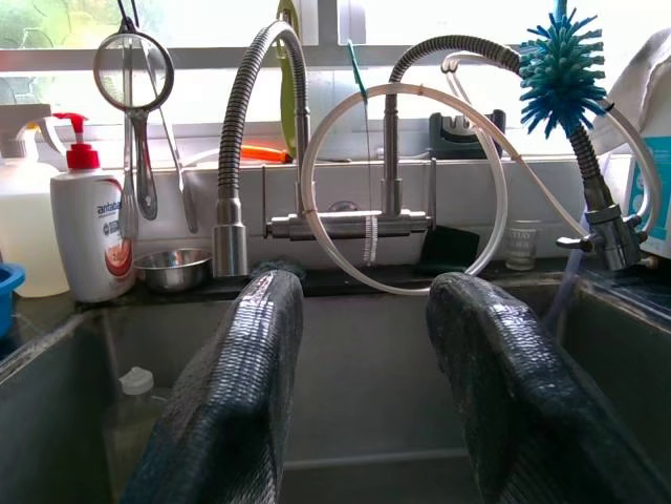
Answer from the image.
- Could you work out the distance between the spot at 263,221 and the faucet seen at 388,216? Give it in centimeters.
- Around 14 centimeters, point to point.
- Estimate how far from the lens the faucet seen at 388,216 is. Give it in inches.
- It's roughly 18 inches from the lens.
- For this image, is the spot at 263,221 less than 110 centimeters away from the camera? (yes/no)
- yes
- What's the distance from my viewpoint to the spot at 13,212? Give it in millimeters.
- The spot at 13,212 sits about 453 millimeters away.
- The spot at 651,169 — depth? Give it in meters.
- Its depth is about 0.38 meters.
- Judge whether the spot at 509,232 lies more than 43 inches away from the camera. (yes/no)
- no
